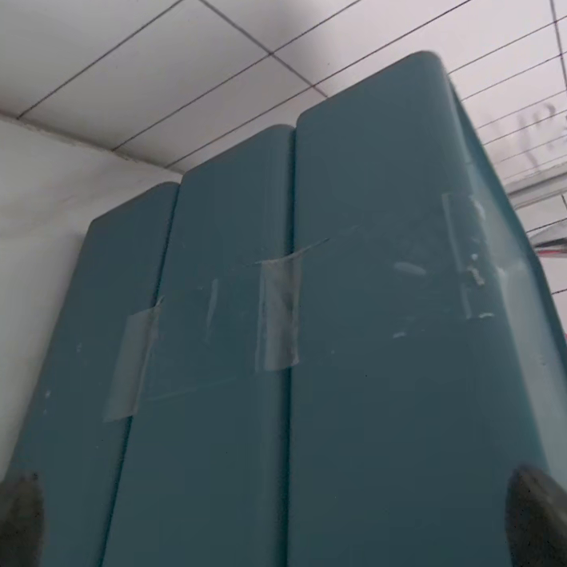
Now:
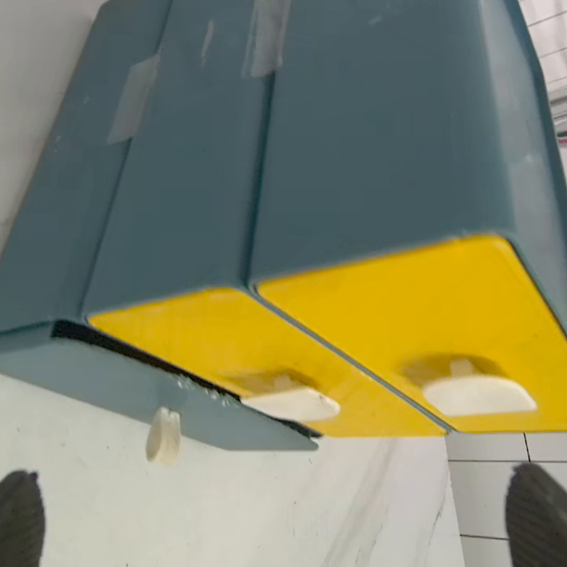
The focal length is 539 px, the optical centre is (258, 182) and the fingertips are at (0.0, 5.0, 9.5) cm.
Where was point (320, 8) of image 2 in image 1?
[334, 297]
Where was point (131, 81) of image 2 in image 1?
[128, 336]
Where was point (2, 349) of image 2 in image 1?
out of view
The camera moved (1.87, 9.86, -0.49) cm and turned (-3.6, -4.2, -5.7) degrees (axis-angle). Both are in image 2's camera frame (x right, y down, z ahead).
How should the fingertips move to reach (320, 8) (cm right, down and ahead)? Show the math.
Match in image 1: (334, 297)
Lens distortion: small
Corrected for the turn = (334, 297) rotated by (3.6, 4.2, 5.7) degrees = (363, 272)
Shift in y = 272 − 8 = 264 px
Pixels from centre = 272 − 182 = 90 px
Depth = (focal length × move down − pixels from centre × move ahead) ÷ shift = (539 × 9.86 − 90 × (-0.49)) ÷ 264 = (5314.54 − (-44.1)) ÷ 264 = 5358.64 ÷ 264 = 20.3 cm
Right of the camera ≈ 2.3 cm
Down from the camera ≈ -6.1 cm
From the fingertips = (right, down, depth) − fingertips = (2.3, -6.1, 20.3) − (0.0, 5.0, 9.5) = (2.3, -11.1, 10.8) cm
If I closed now, would that point be between the fingertips? no
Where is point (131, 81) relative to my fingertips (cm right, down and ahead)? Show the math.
Match in image 1: (128, 336)
Lens distortion: small
Corrected for the turn = (128, 336) rotated by (3.6, 4.2, 5.7) degrees = (158, 287)
Shift in y = 287 − 81 = 206 px
Pixels from centre = 287 − 182 = 105 px
Depth = (focal length × move down − pixels from centre × move ahead) ÷ shift = (539 × 9.86 − 105 × (-0.49)) ÷ 206 = (5314.54 − (-51.45)) ÷ 206 = 5365.99 ÷ 206 = 26.0 cm
Right of the camera ≈ -6.1 cm
Down from the camera ≈ -4.6 cm
From the fingertips = (right, down, depth) − fingertips = (-6.1, -4.6, 26.0) − (0.0, 5.0, 9.5) = (-6.1, -9.6, 16.5) cm
If I closed now, would that point be between the fingertips? no
